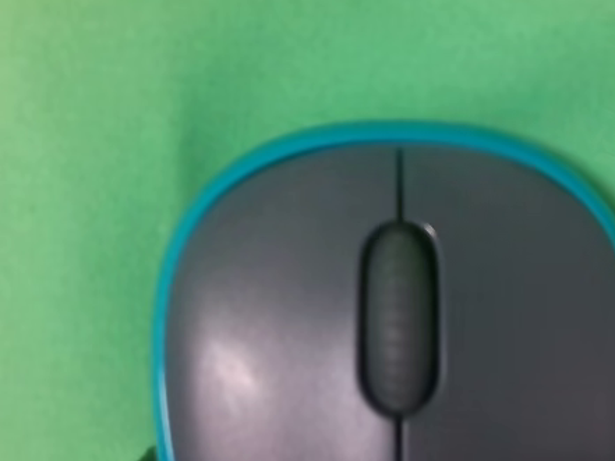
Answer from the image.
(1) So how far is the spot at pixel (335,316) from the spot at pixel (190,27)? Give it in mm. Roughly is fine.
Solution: ~46 mm.
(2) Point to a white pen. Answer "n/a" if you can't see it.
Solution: n/a
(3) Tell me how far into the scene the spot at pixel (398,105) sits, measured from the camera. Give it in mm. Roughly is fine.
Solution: ~119 mm.
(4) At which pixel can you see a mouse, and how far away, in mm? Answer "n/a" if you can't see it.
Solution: (399,373), 97 mm
